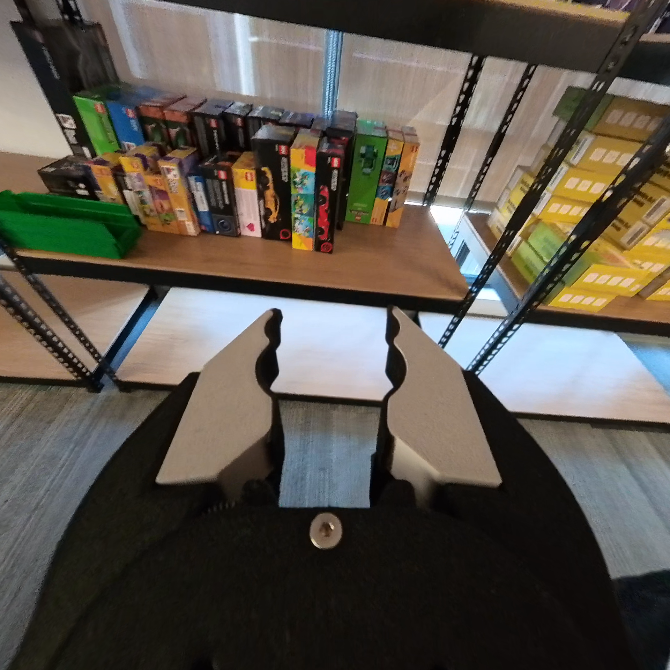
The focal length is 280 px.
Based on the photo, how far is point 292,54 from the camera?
862mm

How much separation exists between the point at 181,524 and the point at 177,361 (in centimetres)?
130.9

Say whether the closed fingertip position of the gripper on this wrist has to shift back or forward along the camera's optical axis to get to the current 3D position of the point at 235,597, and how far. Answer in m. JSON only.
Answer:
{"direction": "back", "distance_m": 0.110}

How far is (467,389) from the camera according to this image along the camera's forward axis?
8.5cm

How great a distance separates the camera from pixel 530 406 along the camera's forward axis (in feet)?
4.116

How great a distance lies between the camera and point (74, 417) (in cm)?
108.2

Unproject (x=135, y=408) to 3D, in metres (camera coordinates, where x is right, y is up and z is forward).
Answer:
(-0.806, -0.295, 1.134)

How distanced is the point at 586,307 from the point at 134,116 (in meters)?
1.344

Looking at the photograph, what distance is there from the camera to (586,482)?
1146 mm

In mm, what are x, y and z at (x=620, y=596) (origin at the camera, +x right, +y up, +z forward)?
(281, -258, 277)

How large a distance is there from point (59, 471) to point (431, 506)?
4.533ft

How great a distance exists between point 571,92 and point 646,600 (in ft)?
3.811

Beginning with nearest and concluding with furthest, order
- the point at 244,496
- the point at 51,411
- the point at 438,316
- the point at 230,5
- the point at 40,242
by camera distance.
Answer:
the point at 244,496, the point at 230,5, the point at 40,242, the point at 51,411, the point at 438,316

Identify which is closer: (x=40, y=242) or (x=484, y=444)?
(x=484, y=444)

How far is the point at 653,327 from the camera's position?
83.1cm

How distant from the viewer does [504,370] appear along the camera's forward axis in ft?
4.531

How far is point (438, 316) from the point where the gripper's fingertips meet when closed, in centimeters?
156.2

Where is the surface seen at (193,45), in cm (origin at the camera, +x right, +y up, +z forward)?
(-42.7, 87.7, 85.1)

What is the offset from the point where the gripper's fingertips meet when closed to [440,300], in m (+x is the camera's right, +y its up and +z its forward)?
(0.292, 0.080, 0.625)

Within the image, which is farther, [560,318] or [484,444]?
[560,318]

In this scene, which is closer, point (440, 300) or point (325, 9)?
point (325, 9)

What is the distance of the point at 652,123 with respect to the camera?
2.240 ft

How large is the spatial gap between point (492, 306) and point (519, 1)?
1396mm

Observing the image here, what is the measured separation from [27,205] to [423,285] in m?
1.043

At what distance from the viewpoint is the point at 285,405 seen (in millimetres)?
1218

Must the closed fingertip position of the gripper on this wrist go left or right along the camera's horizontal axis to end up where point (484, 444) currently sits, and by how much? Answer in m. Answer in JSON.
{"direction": "right", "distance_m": 0.037}

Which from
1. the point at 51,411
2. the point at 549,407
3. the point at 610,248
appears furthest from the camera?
the point at 549,407
